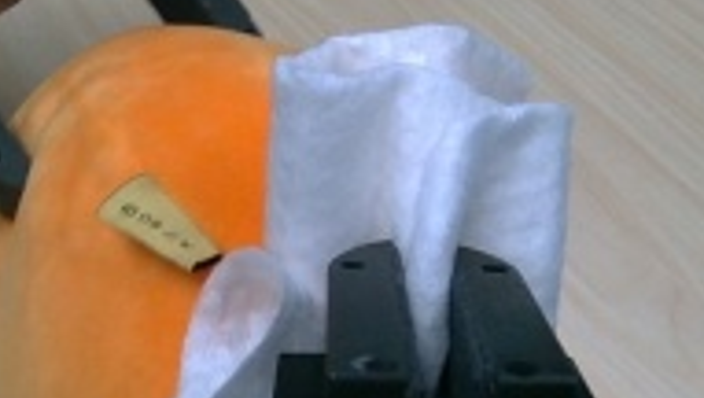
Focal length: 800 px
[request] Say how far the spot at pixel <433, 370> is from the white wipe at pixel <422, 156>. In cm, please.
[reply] ~3.3cm
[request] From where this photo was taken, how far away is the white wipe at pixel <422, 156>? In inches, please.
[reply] ~4.5in
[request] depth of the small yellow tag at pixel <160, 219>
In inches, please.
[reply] ~4.7in
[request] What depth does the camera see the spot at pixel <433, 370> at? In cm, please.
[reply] ~9.5cm
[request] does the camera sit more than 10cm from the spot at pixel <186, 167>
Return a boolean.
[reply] true
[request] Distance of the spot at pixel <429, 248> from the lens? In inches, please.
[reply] ~4.0in
